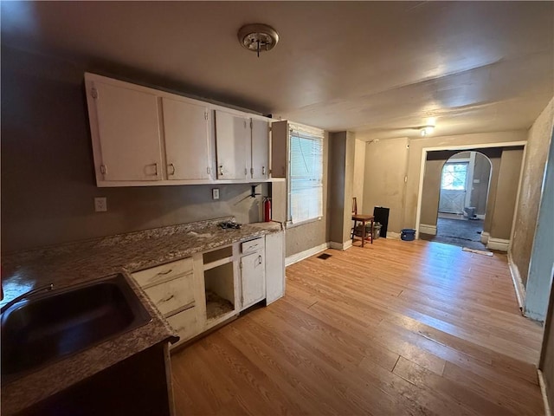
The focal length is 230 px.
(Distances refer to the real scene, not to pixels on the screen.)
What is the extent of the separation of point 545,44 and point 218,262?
278 cm

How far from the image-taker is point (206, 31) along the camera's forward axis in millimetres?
1332

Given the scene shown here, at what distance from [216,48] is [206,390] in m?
2.33

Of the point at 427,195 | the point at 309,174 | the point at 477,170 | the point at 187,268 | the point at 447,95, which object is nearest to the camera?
the point at 187,268

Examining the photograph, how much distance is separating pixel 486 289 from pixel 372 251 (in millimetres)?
1726

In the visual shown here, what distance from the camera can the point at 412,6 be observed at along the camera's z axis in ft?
3.68

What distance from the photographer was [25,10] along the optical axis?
3.80 ft

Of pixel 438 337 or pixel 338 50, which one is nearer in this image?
pixel 338 50

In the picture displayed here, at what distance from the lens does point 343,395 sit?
158 cm

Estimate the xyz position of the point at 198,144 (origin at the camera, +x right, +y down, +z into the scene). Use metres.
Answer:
(-0.73, -0.59, 2.13)

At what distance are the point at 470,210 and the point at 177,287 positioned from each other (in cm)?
956

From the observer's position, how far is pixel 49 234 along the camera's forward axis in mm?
1675

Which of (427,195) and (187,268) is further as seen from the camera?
(427,195)

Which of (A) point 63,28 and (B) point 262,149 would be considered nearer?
(A) point 63,28

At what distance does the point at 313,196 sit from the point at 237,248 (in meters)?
2.23

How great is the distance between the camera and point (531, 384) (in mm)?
1651

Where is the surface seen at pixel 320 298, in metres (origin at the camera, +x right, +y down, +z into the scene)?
(0.53, 1.10, 2.80)

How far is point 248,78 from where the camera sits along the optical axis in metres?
1.98

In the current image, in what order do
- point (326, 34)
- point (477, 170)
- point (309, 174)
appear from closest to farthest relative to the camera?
1. point (326, 34)
2. point (309, 174)
3. point (477, 170)

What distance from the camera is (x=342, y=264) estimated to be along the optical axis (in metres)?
3.84

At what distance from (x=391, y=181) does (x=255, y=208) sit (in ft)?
12.4

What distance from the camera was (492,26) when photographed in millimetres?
1274

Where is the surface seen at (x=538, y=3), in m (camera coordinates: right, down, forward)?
(1.25, -0.97, 1.10)
